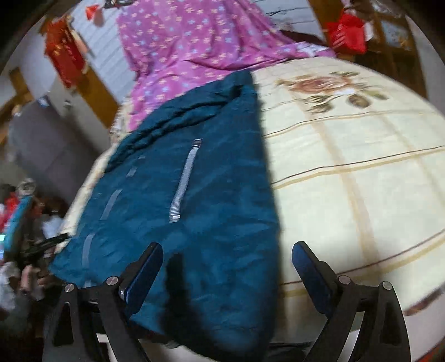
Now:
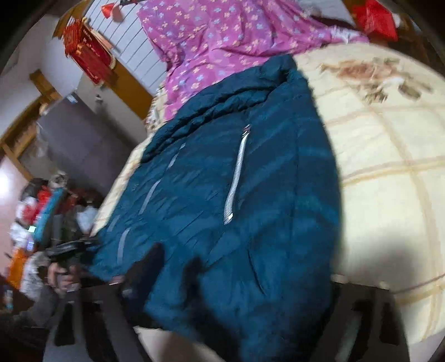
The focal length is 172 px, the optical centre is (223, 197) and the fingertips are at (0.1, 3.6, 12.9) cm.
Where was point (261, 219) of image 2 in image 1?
[203, 218]
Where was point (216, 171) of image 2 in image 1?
[167, 179]
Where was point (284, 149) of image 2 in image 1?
[225, 159]
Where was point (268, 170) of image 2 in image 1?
[210, 177]
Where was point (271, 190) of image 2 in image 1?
[212, 194]
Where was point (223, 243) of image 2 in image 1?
[171, 240]
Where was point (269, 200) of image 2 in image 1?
[210, 202]
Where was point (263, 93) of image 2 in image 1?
[215, 108]
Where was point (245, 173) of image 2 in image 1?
[191, 180]
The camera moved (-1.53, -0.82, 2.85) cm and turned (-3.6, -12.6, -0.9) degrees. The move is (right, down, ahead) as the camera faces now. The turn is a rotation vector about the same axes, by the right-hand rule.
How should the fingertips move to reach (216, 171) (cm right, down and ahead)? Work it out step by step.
In image 1: (167, 179)
Lens distortion: small
With the camera's turn undone = (167, 179) rotated by (3.6, 12.6, 0.9) degrees = (207, 168)
Parallax in x = 207 − 216 = -9 px, too small to triangulate
Depth by eye ≈ 19.5 cm
Right of the camera = (x − centre x) × depth / focal length = (216 − 223) × 19.5 / 172 = -0.8 cm
Down from the camera = (y − centre y) × depth / focal length = (171 − 197) × 19.5 / 172 = -2.9 cm
Offset = (right, down, depth) − fingertips = (-0.8, -2.9, 19.5) − (0.1, 3.6, 12.9) = (-0.9, -6.5, 6.6) cm
Between the fingers? no
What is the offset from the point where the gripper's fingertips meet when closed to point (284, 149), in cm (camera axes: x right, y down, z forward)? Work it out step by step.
In image 1: (225, 159)
Lens distortion: too large to triangulate
Depth by eye ≈ 14.9 cm
Right of the camera ≈ 5.7 cm
Down from the camera ≈ -4.5 cm
Offset = (right, down, depth) − fingertips = (5.7, -4.5, 14.9) − (0.1, 3.6, 12.9) = (5.6, -8.1, 2.0) cm
Between the fingers? no
